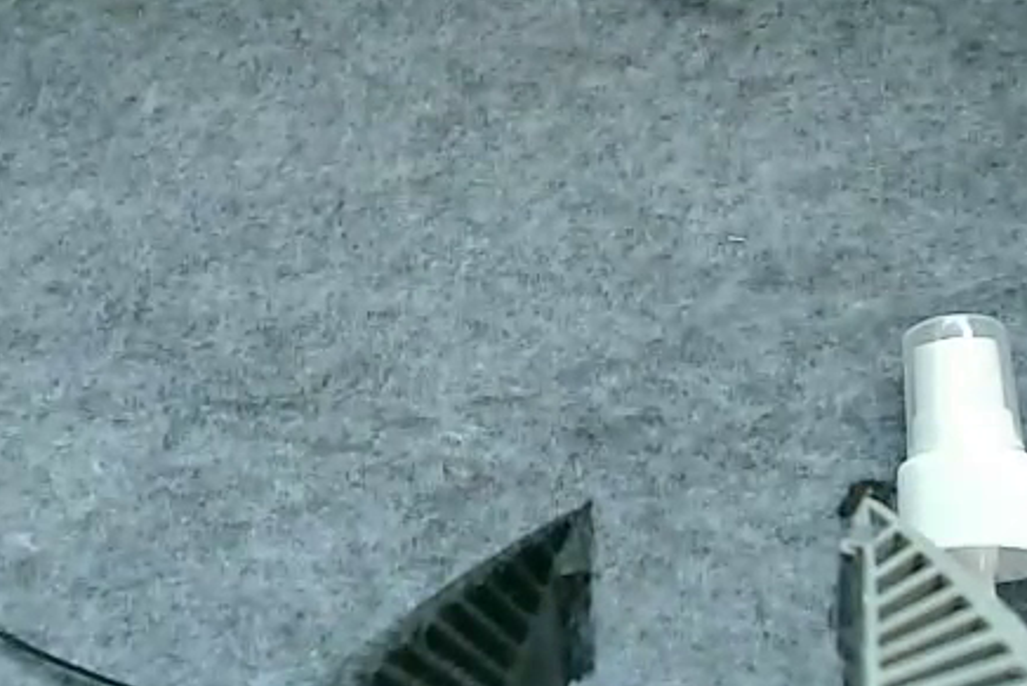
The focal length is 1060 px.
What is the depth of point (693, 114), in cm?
22.5
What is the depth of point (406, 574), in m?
0.194
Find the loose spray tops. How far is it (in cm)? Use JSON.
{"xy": [971, 444], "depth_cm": 16.7}
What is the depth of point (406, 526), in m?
0.198
